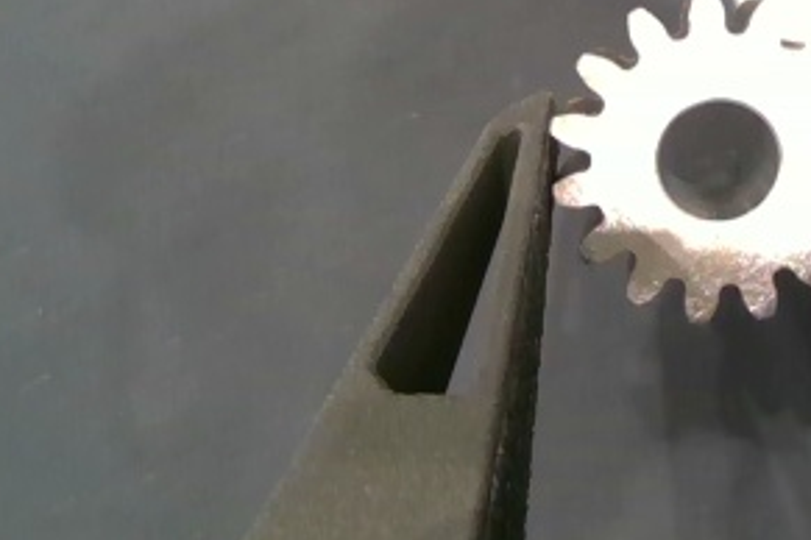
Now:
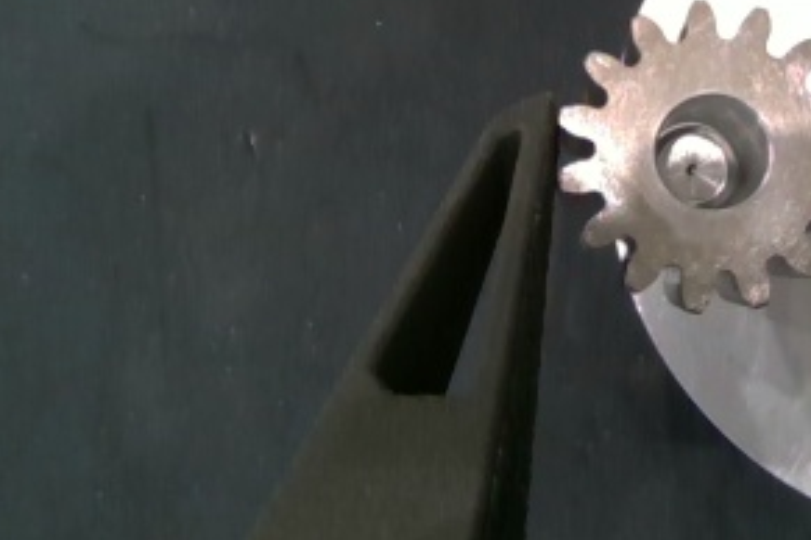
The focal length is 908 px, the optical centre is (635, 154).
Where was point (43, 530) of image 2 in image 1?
[176, 231]
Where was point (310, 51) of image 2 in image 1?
out of view
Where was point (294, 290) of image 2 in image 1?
[429, 9]
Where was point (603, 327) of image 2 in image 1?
hidden
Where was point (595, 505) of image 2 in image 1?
hidden
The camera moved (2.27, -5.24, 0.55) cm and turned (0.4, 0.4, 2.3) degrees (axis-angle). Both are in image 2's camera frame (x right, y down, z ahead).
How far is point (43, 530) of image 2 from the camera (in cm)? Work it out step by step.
Match in image 1: (176, 231)
Lens distortion: too large to triangulate
Estimated depth: about 17.3 cm
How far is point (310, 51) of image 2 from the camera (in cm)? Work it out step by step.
Match in image 1: out of view, so can't triangulate
Estimated depth: about 17.8 cm
